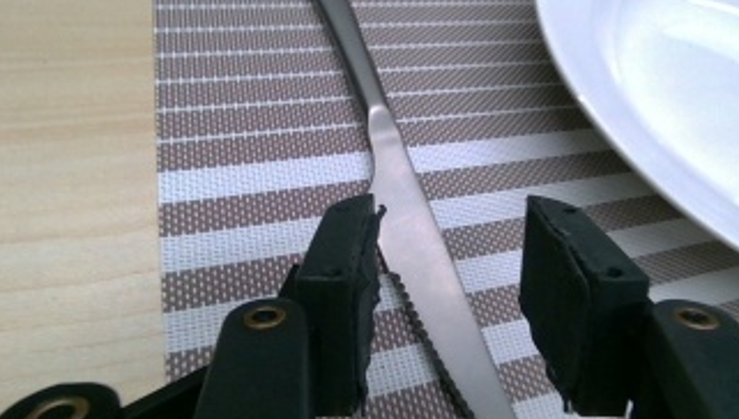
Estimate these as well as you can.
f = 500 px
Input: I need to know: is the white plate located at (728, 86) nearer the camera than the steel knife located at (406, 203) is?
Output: No
